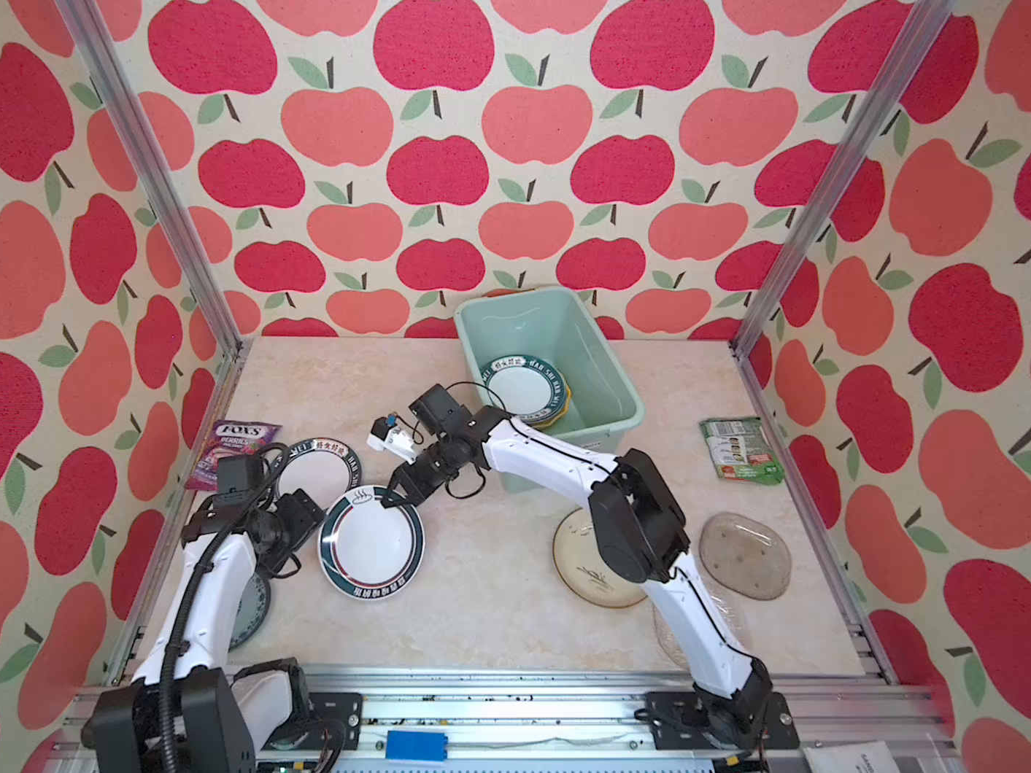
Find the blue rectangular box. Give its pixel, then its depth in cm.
(412, 744), 71.6 cm
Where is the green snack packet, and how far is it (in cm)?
(740, 449), 103.5 cm
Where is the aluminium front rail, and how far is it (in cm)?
(935, 736), 74.3 cm
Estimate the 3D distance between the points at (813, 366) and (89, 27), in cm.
132.0
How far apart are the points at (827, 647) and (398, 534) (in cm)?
68.6
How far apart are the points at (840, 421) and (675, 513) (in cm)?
54.9
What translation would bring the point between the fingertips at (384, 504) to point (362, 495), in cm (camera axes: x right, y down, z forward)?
-3.8, -1.5, 0.0
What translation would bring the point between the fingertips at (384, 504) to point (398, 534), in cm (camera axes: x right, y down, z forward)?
2.6, 4.5, -2.3
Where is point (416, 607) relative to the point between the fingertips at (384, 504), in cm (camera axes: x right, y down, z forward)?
5.5, 15.9, -3.7
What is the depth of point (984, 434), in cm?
68.3
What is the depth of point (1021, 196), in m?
0.649
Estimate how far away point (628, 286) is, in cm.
116.5
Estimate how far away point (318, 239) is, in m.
1.066
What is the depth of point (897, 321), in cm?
83.0
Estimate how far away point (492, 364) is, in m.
1.151
